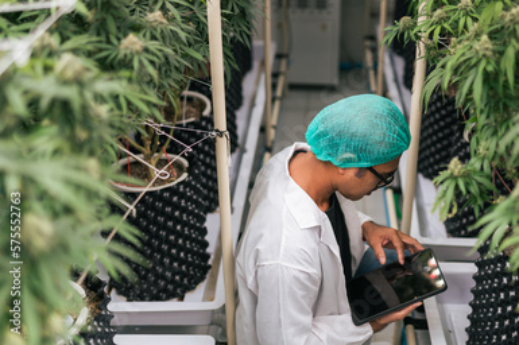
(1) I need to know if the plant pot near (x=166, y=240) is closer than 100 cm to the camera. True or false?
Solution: False
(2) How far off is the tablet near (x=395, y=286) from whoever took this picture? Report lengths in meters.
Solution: About 2.349 m from the camera.
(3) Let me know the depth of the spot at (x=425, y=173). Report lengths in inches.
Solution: Maybe 121.3 in.
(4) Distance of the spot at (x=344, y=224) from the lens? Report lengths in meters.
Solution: About 2.441 m.
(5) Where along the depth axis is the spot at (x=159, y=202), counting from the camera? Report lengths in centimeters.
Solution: 236.0 cm from the camera.
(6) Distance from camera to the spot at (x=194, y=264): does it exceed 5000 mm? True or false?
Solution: False
